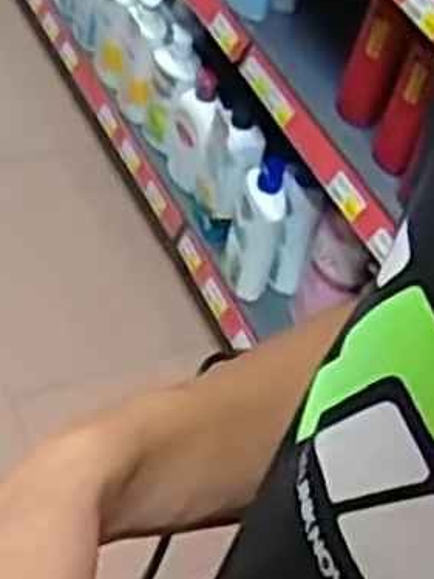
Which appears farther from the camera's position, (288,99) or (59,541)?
(288,99)

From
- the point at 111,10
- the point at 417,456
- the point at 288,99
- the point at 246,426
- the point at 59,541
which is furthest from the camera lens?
the point at 111,10

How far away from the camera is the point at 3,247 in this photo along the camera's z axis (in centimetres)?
202.9

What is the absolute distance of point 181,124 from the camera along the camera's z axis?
1.643 meters

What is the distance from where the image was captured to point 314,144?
1.372 metres

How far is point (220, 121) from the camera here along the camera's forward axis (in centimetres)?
155.3

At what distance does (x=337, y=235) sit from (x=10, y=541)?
1182 millimetres

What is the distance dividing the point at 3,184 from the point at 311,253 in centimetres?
76.2

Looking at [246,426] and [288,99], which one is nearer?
[246,426]

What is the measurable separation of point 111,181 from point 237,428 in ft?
5.666

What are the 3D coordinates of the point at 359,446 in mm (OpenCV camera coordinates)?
(39, 43, 312)

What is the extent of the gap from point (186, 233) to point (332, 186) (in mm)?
431

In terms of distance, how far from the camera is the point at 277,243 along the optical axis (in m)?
1.546

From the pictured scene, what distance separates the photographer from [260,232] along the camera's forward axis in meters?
1.538

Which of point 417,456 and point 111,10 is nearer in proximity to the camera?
point 417,456

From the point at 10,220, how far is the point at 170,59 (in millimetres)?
557

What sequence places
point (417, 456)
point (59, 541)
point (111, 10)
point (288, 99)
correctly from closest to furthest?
point (417, 456)
point (59, 541)
point (288, 99)
point (111, 10)

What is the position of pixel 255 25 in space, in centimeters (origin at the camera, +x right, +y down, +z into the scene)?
(5.4, -36.0, 143.9)

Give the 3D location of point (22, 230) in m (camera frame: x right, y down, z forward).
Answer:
(-0.378, -0.113, 2.051)

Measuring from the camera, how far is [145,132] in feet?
5.823

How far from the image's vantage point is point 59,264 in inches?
81.91

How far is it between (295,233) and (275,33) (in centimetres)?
28.0

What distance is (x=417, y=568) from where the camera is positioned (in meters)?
0.287
